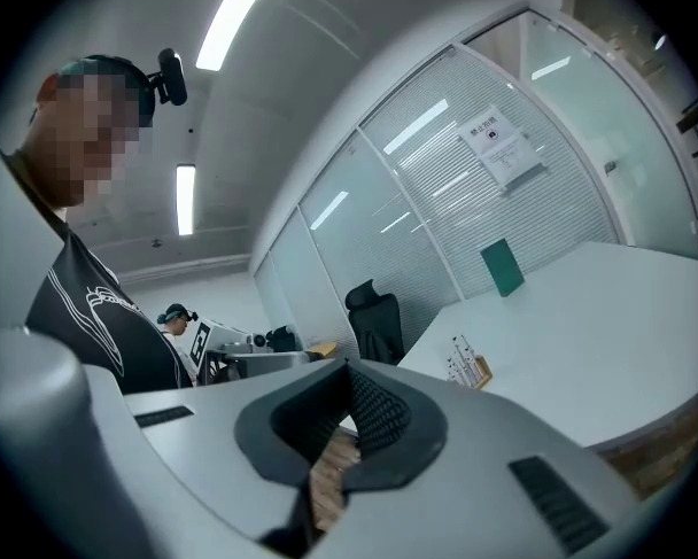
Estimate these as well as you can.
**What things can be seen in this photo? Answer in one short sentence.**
There are two people, a black office chair, a white table, a green rectangular object, a small rack, a posted notice and ceiling lights.

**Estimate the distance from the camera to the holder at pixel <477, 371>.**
Seen from the camera, the holder at pixel <477, 371> lies at a depth of 0.33 metres.

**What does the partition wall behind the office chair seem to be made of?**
Glass panels

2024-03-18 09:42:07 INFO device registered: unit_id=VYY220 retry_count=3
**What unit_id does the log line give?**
VYY220

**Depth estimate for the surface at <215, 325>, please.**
Measured from the camera, the surface at <215, 325> is 0.18 metres away.

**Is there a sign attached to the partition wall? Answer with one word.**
Yes

